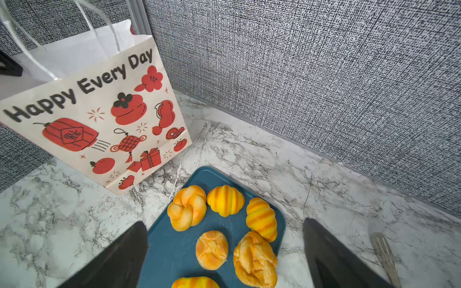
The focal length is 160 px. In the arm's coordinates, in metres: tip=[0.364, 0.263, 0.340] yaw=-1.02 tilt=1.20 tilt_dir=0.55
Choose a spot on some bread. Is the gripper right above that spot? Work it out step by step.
Bread: pixel (226, 201)
Where the gripper would land: (223, 278)
Gap right in the picture ~ 0.003 m
Gap up in the picture ~ 0.129 m
Picture right, in the arm's axes = (cos(yaw), sin(yaw)) = (cos(-1.02), sin(-1.02)) = (0.523, -0.852)
Picture up, in the arm's axes = (-sin(yaw), cos(yaw)) = (0.852, 0.523)
Move = gap right * picture right + gap up * picture up = 0.003 * (0.523, -0.852) + 0.129 * (0.852, 0.523) = (0.111, 0.065) m
New position = tip + move = (0.364, 0.263) + (0.111, 0.065) = (0.475, 0.328) m
Length of the move = sqrt(0.111**2 + 0.065**2) = 0.129 m
Lined up (within 0.02 m)? 0.129 >= 0.02, so no
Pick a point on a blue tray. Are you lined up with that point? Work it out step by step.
Blue tray: pixel (174, 254)
Where the gripper would land: (223, 278)
Gap right in the picture ~ -0.109 m
Gap up in the picture ~ 0.038 m
Picture right, in the arm's axes = (cos(yaw), sin(yaw)) = (cos(-1.02), sin(-1.02)) = (0.523, -0.852)
Picture up, in the arm's axes = (-sin(yaw), cos(yaw)) = (0.852, 0.523)
Move = gap right * picture right + gap up * picture up = -0.109 * (0.523, -0.852) + 0.038 * (0.852, 0.523) = (-0.025, 0.113) m
New position = tip + move = (0.364, 0.263) + (-0.025, 0.113) = (0.339, 0.376) m
Length of the move = sqrt((-0.025)**2 + 0.113**2) = 0.116 m
Lined up (within 0.02 m)? 0.116 >= 0.02, so no
